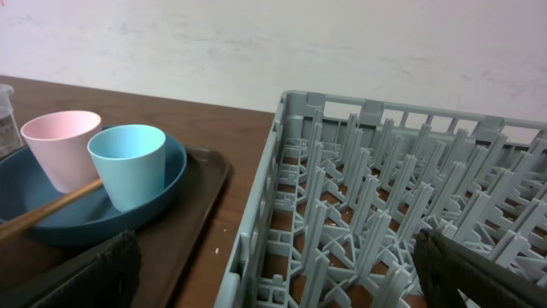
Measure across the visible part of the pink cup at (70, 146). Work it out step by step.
Actual size ~ 6.8 cm
Edge pixels: (38, 162), (97, 133)
Apparent size = sqrt((97 - 38)**2 + (162 - 133)**2) = 66 px
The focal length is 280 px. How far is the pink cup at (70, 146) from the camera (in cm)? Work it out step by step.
Depth = focal length * actual size / apparent size = 280 * 6.8 / 66 = 28.8 cm
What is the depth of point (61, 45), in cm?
62.2
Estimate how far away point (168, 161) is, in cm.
36.5
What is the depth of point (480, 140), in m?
0.421
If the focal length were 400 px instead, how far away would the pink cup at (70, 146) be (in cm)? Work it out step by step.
Depth = focal length * actual size / apparent size = 400 * 6.8 / 66 = 41.2 cm
